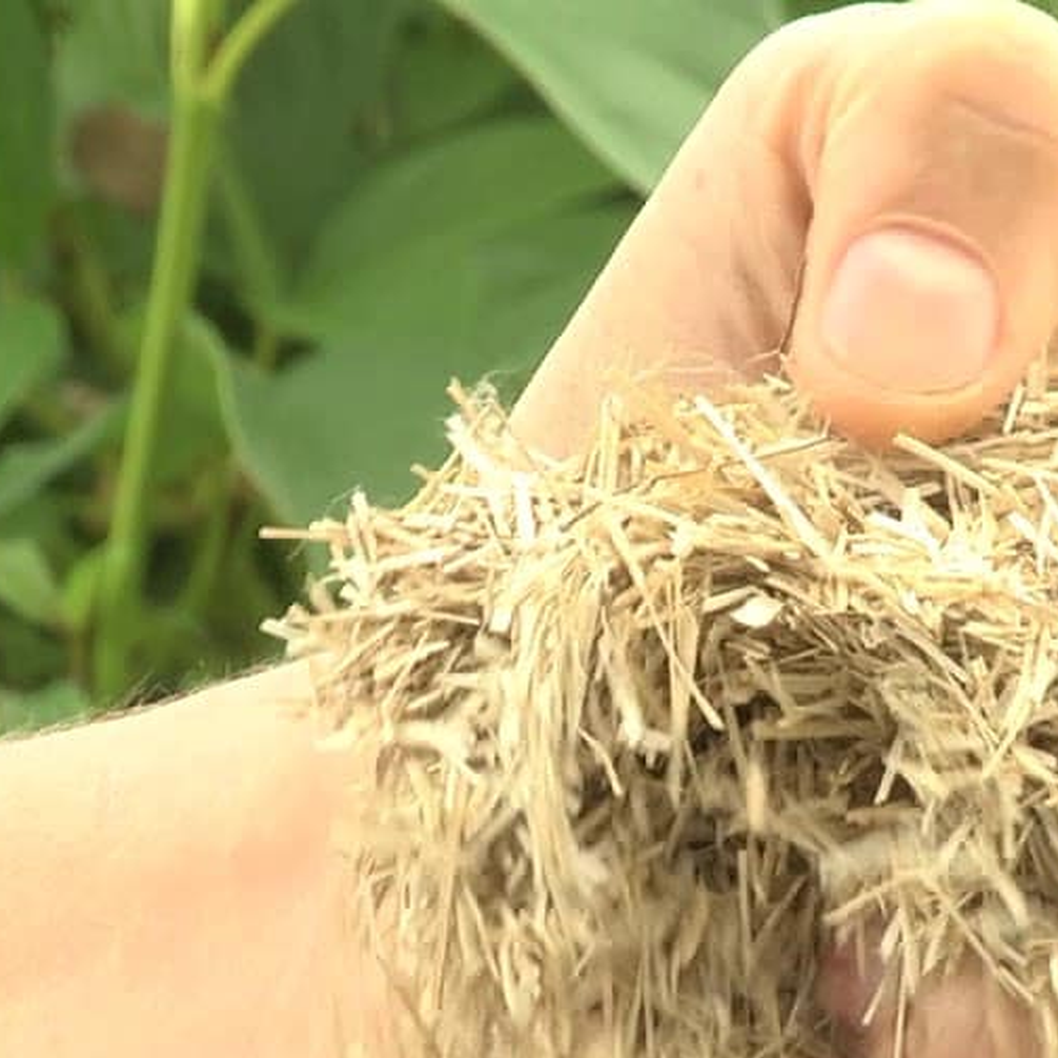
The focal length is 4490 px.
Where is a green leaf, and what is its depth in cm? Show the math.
Position in the image: (404, 360)
Edges: (249, 468), (619, 209)
Apparent span = √((619 − 249)² + (468 − 209)²) = 452 px
Real span ≈ 6.0 cm
Distance = focal length × real span ÷ apparent span = 4490 × 6.0 ÷ 452 = 59.6 cm
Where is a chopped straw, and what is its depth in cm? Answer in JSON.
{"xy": [991, 747], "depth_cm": 29.0}
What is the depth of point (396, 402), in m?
0.58
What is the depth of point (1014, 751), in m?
0.29
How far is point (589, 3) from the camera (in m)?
0.50
